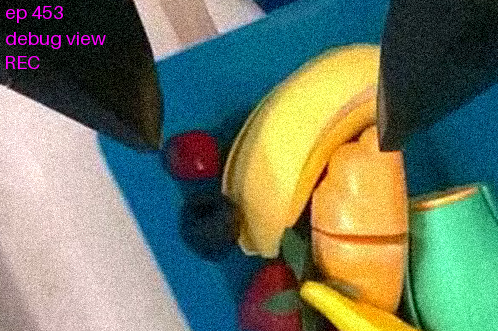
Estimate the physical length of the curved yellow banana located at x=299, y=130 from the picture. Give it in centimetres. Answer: 7.9 cm
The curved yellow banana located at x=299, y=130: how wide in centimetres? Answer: 3.3 cm
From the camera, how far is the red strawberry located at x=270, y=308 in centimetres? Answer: 19.8 cm
